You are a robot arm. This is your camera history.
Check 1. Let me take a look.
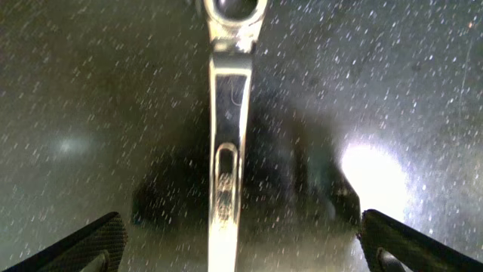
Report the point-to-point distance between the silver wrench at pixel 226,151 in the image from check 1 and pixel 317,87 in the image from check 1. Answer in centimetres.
Roughly 4.4 cm
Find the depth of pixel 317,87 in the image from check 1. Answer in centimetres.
Roughly 9.7 cm
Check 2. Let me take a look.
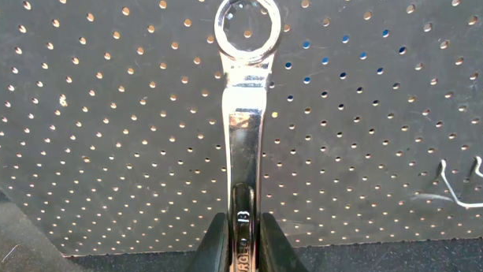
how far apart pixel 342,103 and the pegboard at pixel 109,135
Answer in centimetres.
Roughly 20.0 cm
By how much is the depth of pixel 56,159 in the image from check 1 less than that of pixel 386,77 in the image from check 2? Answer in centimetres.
8.0 cm
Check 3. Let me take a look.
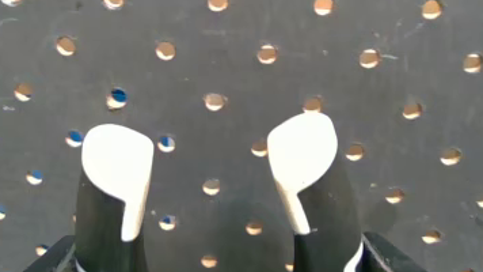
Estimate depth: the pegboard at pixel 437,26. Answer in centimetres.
Roughly 10.8 cm
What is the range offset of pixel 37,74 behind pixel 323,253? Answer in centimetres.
Roughly 2.8 cm
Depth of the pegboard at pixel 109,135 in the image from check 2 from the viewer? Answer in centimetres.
Roughly 22.6 cm
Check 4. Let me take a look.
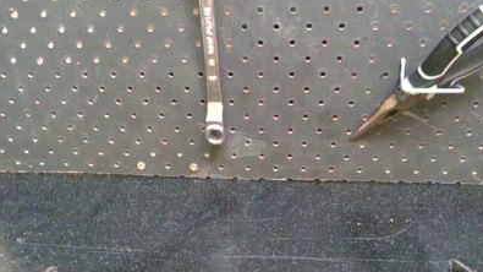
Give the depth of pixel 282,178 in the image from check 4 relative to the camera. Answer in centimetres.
Roughly 38.3 cm
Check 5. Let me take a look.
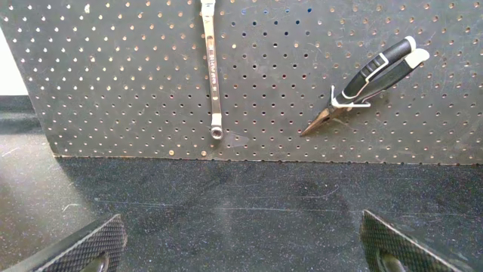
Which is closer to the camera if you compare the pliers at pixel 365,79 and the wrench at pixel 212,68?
The pliers
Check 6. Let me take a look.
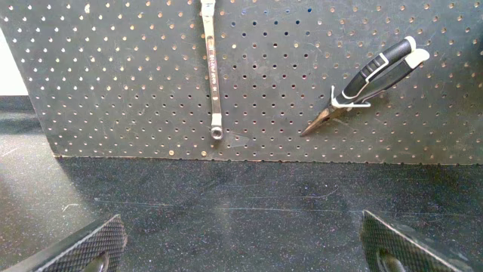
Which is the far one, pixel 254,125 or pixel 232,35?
Pixel 254,125
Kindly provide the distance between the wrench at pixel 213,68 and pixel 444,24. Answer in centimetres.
Roughly 27.5 cm
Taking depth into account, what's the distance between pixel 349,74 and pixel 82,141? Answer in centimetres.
Roughly 41.7 cm
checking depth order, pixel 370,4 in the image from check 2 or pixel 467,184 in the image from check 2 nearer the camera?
Pixel 370,4 in the image from check 2
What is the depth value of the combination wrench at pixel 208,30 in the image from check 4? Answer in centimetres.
Roughly 32.2 cm
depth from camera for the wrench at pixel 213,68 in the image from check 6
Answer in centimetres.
Roughly 31.9 cm
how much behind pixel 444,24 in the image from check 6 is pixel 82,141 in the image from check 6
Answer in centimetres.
Roughly 11.8 cm
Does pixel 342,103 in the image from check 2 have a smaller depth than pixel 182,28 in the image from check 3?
No
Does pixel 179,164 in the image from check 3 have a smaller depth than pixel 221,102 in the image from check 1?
No
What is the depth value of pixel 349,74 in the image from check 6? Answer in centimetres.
Roughly 31.4 cm
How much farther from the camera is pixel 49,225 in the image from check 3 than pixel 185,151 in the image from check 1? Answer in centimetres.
2.9 cm
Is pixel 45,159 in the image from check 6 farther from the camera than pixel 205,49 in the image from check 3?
Yes
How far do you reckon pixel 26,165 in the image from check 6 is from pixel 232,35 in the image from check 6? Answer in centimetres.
Roughly 39.2 cm
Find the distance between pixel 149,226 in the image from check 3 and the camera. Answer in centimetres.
Roughly 13.3 cm
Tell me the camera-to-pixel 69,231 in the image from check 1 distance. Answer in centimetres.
Roughly 11.0 cm
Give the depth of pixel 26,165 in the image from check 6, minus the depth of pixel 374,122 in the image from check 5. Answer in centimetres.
5.8 cm
